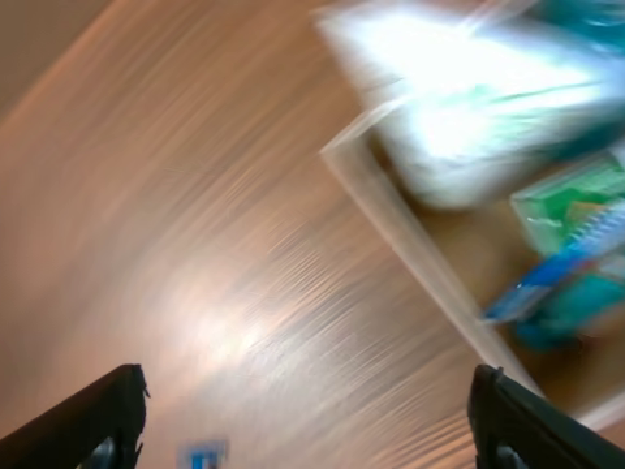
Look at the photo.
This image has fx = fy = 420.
nearer of the point at (133, 434) and the point at (237, 302) ... The point at (133, 434)
the point at (78, 226) camera depth ... 427 mm
the point at (262, 257)–the point at (244, 360) distance ... 88 mm
camera depth of the point at (244, 360) ... 356 mm
range to the point at (267, 25) ... 375 mm
the point at (371, 414) depth from viewpoint ... 319 mm
the point at (237, 302)–the point at (133, 434) distance ... 274 mm
